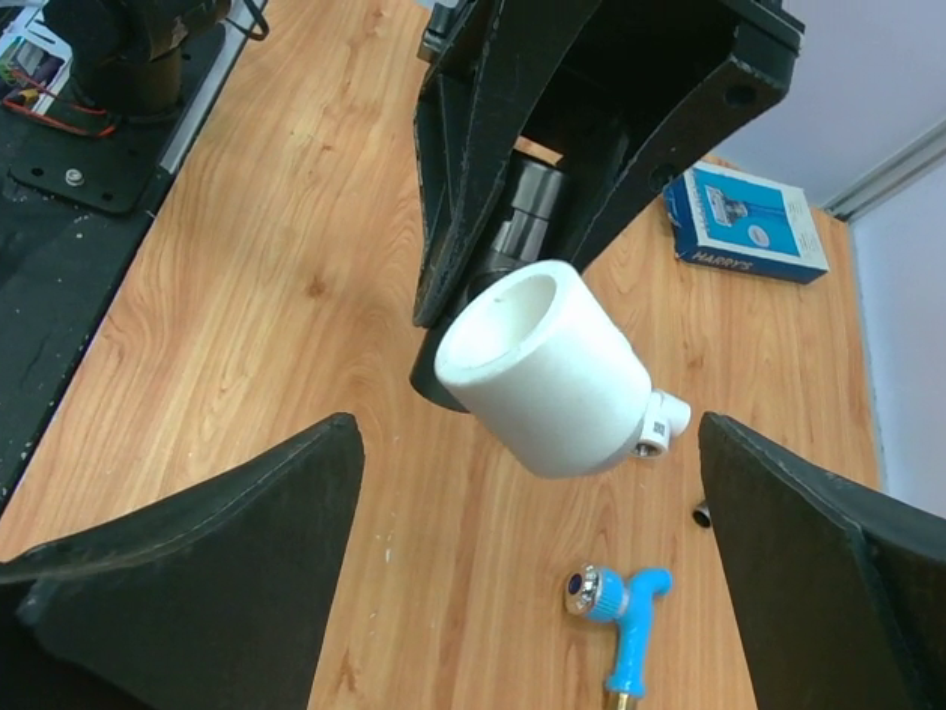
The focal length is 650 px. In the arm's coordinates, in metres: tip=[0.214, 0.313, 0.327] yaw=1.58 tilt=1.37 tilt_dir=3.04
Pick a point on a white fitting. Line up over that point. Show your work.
White fitting: pixel (540, 369)
Spot straight below the gripper: (510, 435)
Gap right in the image ~ -0.012 m, ignoring height (the point only appears right of the landing spot because of the viewpoint)
Gap up in the image ~ -0.001 m
Image right, in the arm's axes = (cos(yaw), sin(yaw)) = (cos(1.58), sin(1.58)) = (-0.009, 1.000)
Image up, in the arm's axes = (-sin(yaw), cos(yaw)) = (-1.000, -0.009)
Move = gap right * image right + gap up * image up = -0.012 * (-0.009, 1.000) + (-0.001) * (-1.000, -0.009) = (0.001, -0.012) m
New position = tip + move = (0.214, 0.313) + (0.001, -0.012) = (0.215, 0.301) m
Distance to move = sqrt(0.001**2 + (-0.012)**2) = 0.012 m
Lined up already (within 0.02 m)? 0.012 < 0.02, so yes
